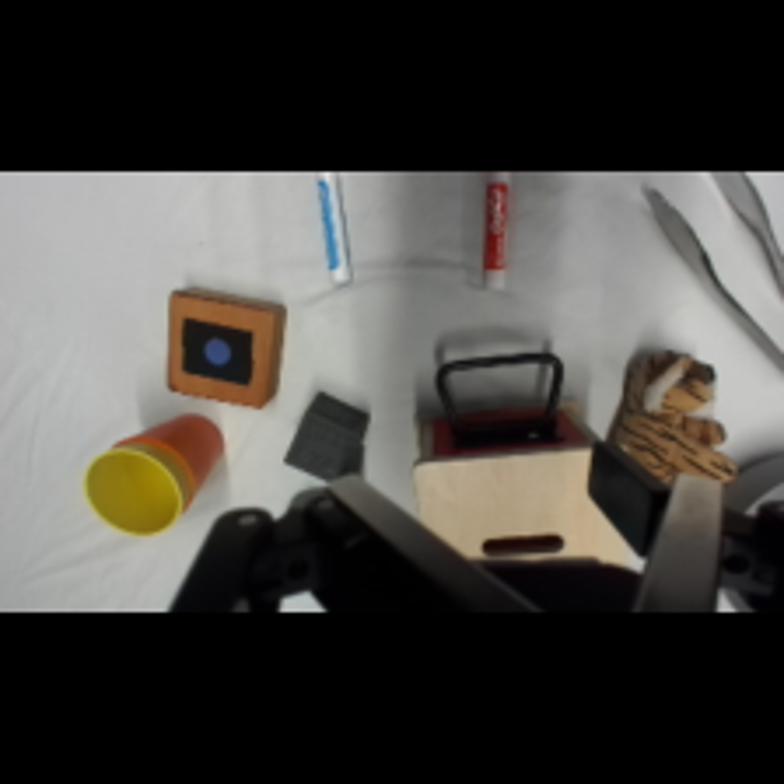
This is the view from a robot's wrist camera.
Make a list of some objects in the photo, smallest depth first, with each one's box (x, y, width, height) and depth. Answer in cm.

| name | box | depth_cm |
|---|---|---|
| wooden box with handle | [413, 354, 217, 213] | 31.6 |
| metal tongs | [644, 172, 140, 196] | 34.4 |
| red marker | [483, 172, 28, 118] | 34.6 |
| blue and white marker | [318, 172, 36, 115] | 35.5 |
| tiger plush toy | [609, 354, 129, 129] | 36.1 |
| orange wooden block | [168, 290, 119, 120] | 36.8 |
| black fabric piece | [284, 396, 87, 87] | 37.7 |
| yellow cup | [84, 444, 108, 92] | 38.7 |

